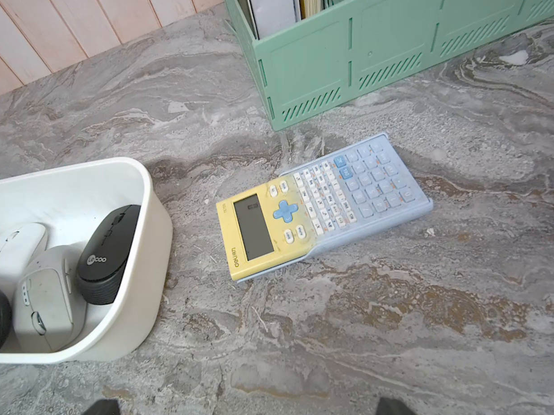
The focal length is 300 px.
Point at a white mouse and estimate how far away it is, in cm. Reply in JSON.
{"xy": [50, 307], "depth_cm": 25.8}
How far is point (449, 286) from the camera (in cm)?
21.3
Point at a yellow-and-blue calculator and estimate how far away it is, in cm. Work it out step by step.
Pixel: (352, 193)
Edge pixels: (224, 240), (409, 171)
Size in the image = sqrt((409 - 224)**2 + (240 - 171)**2) = 197 px
True size ~ 16.3 cm
Distance = focal length * true size / size in the image = 300 * 16.3 / 197 = 24.8 cm
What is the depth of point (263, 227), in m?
0.261
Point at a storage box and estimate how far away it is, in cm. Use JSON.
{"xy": [382, 34], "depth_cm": 27.1}
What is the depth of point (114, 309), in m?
0.201
